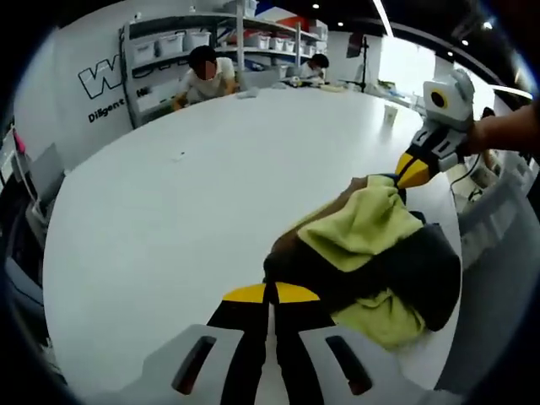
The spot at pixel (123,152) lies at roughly 17.3 inches from the camera.
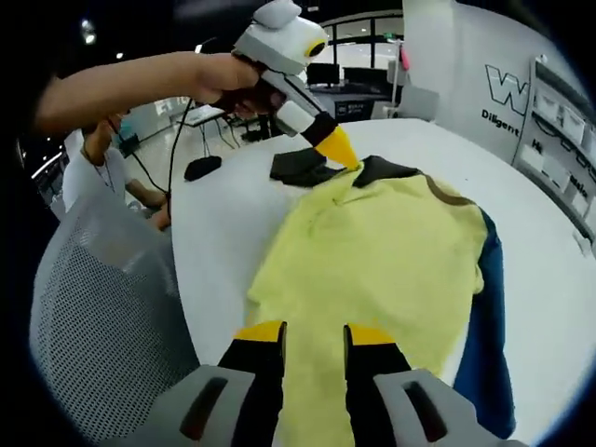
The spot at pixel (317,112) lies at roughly 6.3 inches from the camera.
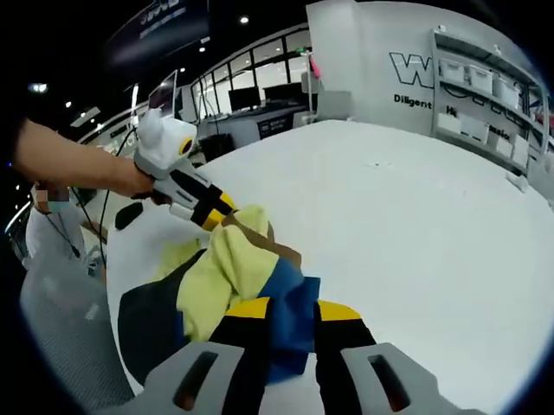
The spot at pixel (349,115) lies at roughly 76.3 inches from the camera.
